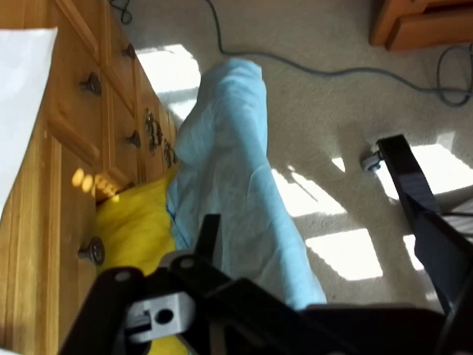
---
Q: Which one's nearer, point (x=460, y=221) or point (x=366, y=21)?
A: Point (x=460, y=221)
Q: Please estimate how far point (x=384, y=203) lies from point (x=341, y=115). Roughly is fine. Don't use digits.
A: Thirty-one centimetres
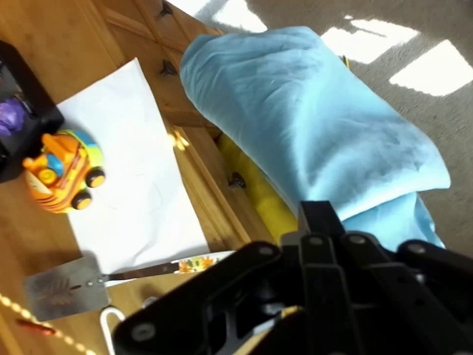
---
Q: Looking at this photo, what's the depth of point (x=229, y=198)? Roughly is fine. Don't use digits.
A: Fifty-three centimetres
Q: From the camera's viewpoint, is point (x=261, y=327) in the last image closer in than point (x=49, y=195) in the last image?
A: Yes
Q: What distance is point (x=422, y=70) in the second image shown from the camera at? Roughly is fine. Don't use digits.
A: One hundred centimetres
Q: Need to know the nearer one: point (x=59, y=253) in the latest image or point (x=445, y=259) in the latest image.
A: Point (x=445, y=259) in the latest image
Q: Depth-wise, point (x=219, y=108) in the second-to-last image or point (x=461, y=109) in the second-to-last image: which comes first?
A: Point (x=219, y=108) in the second-to-last image
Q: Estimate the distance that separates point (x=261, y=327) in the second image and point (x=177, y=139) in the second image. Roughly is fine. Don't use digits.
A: Forty centimetres
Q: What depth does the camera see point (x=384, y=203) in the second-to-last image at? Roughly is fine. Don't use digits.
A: One hundred one centimetres
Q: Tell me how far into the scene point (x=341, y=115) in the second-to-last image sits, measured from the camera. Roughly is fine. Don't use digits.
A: One hundred thirteen centimetres
